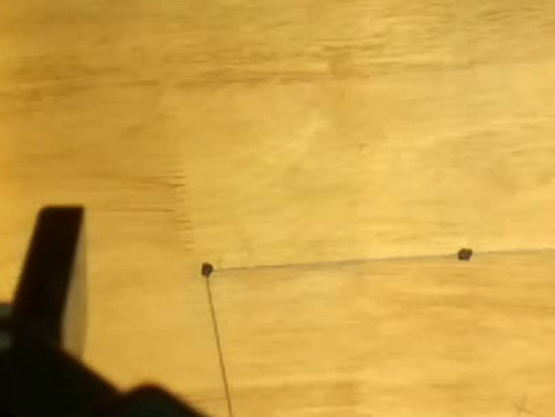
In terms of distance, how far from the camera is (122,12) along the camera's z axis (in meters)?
0.467

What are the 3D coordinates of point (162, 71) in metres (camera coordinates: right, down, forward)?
(-0.057, -0.067, 0.479)

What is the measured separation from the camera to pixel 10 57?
0.479 metres

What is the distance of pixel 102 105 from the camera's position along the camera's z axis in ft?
1.601

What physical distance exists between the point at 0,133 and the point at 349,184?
17.8 centimetres

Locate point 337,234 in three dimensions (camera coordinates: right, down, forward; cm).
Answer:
(2.9, 1.2, 51.4)

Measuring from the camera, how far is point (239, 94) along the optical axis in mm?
483

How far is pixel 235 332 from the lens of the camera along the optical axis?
1.781ft

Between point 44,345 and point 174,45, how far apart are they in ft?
1.220

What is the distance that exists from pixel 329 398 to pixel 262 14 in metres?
0.218

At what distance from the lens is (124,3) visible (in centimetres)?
46.5

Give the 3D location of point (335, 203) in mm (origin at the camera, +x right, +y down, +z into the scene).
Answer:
(28, -3, 507)

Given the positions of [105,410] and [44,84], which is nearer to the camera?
[105,410]

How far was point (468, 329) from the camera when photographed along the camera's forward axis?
0.538m

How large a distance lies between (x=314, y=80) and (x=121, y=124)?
0.322 ft

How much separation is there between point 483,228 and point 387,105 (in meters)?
0.081

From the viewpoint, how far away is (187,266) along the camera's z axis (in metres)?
0.526

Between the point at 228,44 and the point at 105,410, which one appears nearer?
the point at 105,410

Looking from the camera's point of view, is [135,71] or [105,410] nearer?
[105,410]

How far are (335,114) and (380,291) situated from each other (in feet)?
0.329

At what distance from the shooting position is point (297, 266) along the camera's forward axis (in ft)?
1.717
